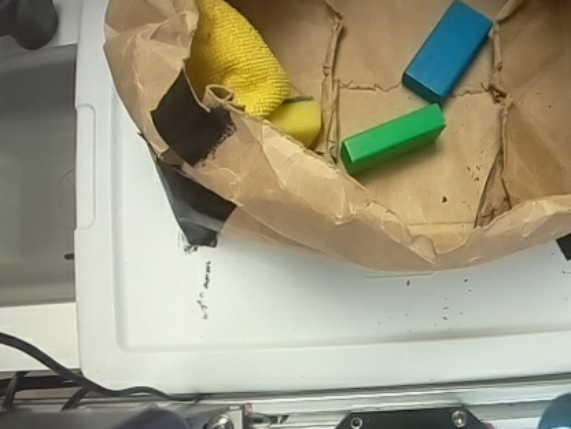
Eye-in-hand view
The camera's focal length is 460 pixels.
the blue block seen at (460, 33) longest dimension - 65 mm.
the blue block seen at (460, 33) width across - 31 mm.
